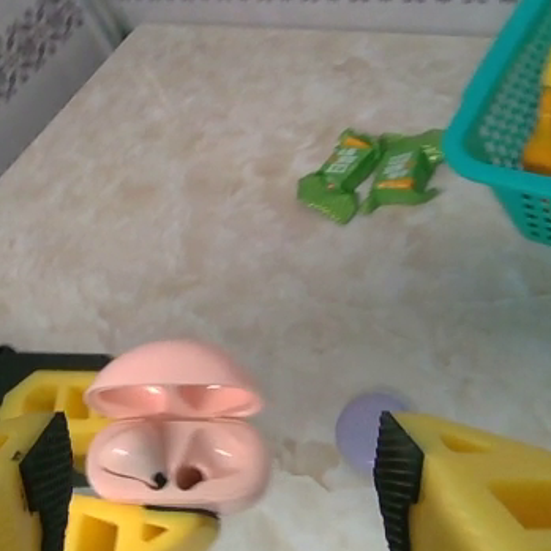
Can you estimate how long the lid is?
4.2 centimeters
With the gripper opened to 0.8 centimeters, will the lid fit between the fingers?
no
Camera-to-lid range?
16.0 centimeters
